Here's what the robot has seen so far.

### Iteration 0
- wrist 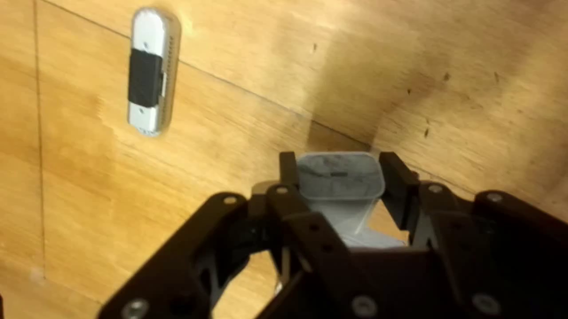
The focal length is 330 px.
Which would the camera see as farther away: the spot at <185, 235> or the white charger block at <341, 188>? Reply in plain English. From the camera's viewpoint, the farther of the spot at <185, 235> and the white charger block at <341, 188> is the white charger block at <341, 188>.
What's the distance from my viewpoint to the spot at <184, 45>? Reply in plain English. The spot at <184, 45> sits 0.230 m from the camera.

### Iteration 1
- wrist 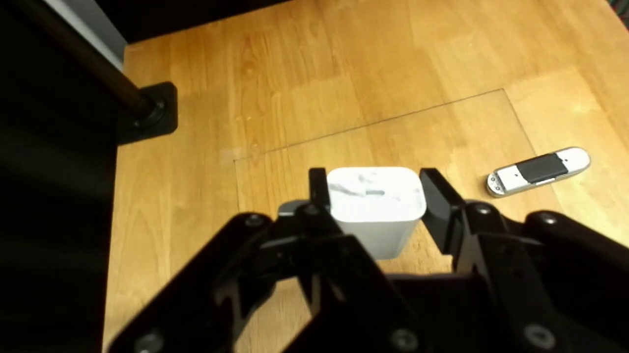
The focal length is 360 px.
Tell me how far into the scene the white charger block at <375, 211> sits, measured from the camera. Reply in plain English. The camera sees the white charger block at <375, 211> at a depth of 0.157 m.
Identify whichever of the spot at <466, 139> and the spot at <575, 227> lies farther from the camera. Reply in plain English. In this photo, of the spot at <466, 139> and the spot at <575, 227>, the more distant one is the spot at <466, 139>.
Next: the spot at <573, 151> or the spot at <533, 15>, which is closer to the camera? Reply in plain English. Weighing the spot at <573, 151> against the spot at <533, 15> for camera distance, the nearer is the spot at <573, 151>.
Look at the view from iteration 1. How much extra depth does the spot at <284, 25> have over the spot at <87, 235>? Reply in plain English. How much farther the spot at <284, 25> is than the spot at <87, 235> from the camera: 0.065 m.
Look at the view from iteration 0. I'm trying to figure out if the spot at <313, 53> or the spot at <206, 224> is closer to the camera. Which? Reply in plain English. Of the spot at <313, 53> and the spot at <206, 224>, the camera is closer to the spot at <206, 224>.

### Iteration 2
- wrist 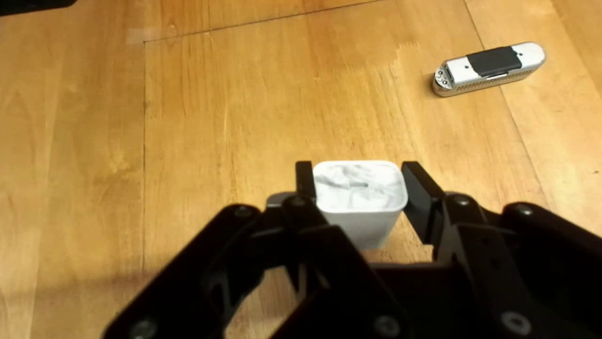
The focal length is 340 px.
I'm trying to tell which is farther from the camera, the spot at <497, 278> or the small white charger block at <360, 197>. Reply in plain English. Seen from the camera, of the spot at <497, 278> and the small white charger block at <360, 197> the further one is the small white charger block at <360, 197>.
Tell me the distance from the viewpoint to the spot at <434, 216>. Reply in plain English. Seen from the camera, the spot at <434, 216> lies at a depth of 0.132 m.
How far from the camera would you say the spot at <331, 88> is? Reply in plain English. The spot at <331, 88> lies at roughly 0.304 m from the camera.
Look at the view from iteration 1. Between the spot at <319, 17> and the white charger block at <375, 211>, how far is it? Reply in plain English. A string stretched from the white charger block at <375, 211> to the spot at <319, 17> would measure 0.404 m.
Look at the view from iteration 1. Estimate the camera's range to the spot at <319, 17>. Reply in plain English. The range from the camera to the spot at <319, 17> is 0.487 m.
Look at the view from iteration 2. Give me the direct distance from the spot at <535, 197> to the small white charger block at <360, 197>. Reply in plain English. The real-world distance between the spot at <535, 197> and the small white charger block at <360, 197> is approximately 0.183 m.
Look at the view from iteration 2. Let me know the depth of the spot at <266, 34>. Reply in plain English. The image puts the spot at <266, 34> at a depth of 0.328 m.
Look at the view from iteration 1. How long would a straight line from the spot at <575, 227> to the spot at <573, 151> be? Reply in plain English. Straight-line distance, the spot at <575, 227> to the spot at <573, 151>: 0.263 m.
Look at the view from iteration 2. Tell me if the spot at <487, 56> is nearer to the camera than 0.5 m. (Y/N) Y
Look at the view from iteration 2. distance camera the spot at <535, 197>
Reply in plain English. The spot at <535, 197> is at a depth of 0.263 m.
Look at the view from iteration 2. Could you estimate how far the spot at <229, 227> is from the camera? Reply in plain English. From the lens, the spot at <229, 227> is about 0.110 m away.
